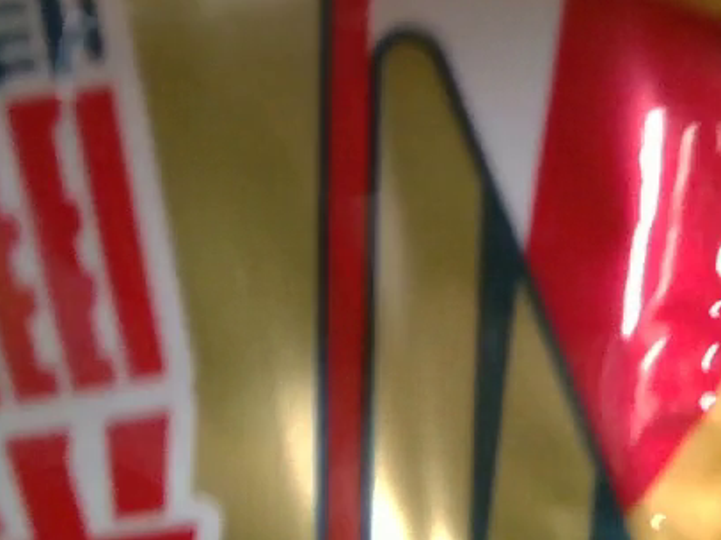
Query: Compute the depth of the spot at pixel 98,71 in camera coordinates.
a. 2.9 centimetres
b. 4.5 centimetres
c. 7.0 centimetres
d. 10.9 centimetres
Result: b. 4.5 centimetres
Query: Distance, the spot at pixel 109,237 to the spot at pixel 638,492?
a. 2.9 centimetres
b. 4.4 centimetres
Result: b. 4.4 centimetres
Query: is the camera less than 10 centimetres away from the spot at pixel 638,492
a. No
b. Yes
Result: b. Yes
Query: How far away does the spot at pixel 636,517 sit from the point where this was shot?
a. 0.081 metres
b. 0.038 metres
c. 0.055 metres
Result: c. 0.055 metres
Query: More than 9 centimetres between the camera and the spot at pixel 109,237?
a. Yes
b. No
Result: b. No
